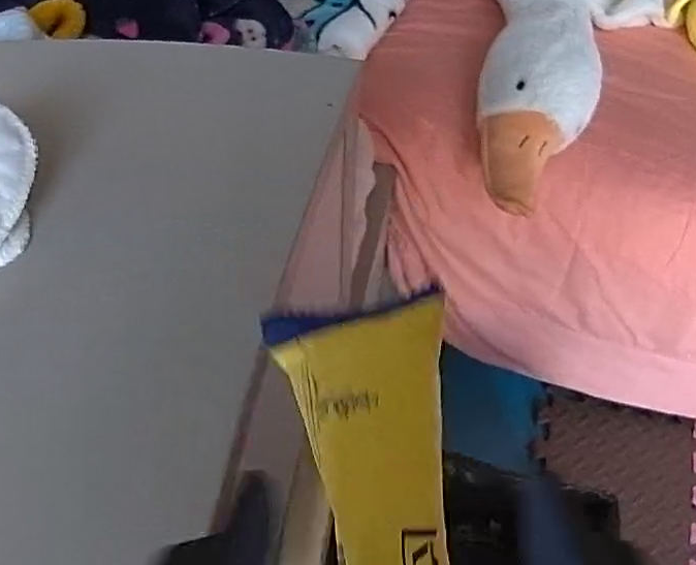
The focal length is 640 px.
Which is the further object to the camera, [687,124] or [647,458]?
[647,458]

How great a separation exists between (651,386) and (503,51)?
1.859ft

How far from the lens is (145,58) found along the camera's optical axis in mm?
309

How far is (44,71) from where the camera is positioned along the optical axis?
307 millimetres

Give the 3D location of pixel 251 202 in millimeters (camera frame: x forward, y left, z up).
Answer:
(249, 38, 32)

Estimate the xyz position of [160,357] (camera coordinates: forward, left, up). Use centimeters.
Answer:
(20.8, 6.4, -2.4)

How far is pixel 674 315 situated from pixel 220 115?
713mm

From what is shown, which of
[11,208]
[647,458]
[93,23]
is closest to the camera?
[11,208]

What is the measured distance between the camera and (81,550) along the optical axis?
0.554 feet

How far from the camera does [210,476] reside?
0.607 ft

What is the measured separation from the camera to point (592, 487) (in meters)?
0.916

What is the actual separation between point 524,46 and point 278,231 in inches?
21.05

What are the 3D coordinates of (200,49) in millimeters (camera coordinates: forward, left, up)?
(314, 78, 123)

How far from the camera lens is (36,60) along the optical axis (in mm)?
314

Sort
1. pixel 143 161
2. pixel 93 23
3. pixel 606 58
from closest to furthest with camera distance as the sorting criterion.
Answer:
1. pixel 143 161
2. pixel 93 23
3. pixel 606 58

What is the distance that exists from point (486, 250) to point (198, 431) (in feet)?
2.035

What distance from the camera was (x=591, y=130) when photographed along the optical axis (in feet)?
2.322

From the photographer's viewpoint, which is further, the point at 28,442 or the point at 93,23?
the point at 93,23

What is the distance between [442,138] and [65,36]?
0.420 meters

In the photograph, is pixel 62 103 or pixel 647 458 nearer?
pixel 62 103

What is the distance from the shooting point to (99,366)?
0.206 metres

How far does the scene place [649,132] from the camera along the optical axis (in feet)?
2.376

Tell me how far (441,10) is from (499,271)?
0.376 metres
